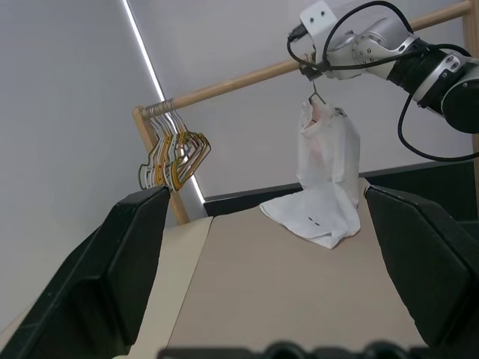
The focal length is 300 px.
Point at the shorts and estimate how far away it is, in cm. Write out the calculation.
Location: (327, 149)
Edge pixels: (301, 237), (350, 120)
Span in the image = sqrt((350 - 301)^2 + (237 - 120)^2) = 127 px
True span ≈ 24.6 cm
Distance from the camera = focal length * true span / span in the image = 300 * 24.6 / 127 = 58.1 cm
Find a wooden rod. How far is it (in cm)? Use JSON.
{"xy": [247, 75], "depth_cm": 68.2}
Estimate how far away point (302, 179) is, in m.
0.657
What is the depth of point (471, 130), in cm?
32.4
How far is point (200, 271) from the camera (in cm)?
55.6
